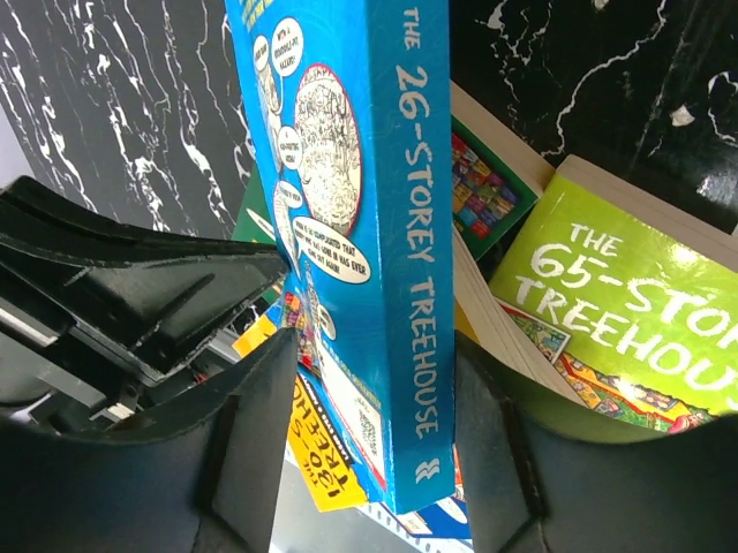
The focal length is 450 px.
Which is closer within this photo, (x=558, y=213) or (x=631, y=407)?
(x=558, y=213)

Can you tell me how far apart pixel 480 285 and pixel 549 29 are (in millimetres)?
99

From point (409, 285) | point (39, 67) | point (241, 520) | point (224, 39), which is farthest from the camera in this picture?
point (39, 67)

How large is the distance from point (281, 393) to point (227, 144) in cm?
22.4

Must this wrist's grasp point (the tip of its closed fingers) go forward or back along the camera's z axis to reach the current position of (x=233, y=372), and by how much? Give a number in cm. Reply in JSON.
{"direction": "back", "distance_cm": 4.5}

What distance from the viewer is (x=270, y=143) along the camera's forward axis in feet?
0.575

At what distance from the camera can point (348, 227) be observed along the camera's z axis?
118 millimetres

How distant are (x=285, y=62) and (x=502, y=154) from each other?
0.089m

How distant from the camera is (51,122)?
0.427 meters

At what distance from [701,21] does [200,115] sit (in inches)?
10.74

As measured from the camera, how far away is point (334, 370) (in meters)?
0.168

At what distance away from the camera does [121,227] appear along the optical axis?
0.207m

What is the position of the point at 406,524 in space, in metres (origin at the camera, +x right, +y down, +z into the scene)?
(0.024, 0.179, 0.330)

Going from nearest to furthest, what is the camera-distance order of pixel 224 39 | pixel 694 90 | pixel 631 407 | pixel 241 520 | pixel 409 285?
pixel 241 520 → pixel 409 285 → pixel 694 90 → pixel 631 407 → pixel 224 39

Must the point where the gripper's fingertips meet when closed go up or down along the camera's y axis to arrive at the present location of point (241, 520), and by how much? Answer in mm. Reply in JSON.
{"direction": "down", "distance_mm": 27}

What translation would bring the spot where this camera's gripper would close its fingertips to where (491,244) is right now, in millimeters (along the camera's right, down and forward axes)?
(53, -35, 45)

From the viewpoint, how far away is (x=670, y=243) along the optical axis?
154mm

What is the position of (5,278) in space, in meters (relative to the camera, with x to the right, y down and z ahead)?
(-0.139, -0.001, 0.168)

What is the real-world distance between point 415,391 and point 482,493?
3.3 cm

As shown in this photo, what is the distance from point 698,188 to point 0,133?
685 millimetres

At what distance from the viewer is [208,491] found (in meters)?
0.070

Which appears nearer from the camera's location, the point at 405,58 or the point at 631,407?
the point at 405,58

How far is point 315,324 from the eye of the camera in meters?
0.181

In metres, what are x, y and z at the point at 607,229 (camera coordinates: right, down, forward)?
(0.085, -0.019, 0.164)

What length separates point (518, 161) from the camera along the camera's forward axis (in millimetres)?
177

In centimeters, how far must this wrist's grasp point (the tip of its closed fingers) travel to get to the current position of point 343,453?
13.7

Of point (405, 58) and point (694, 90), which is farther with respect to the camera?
point (694, 90)
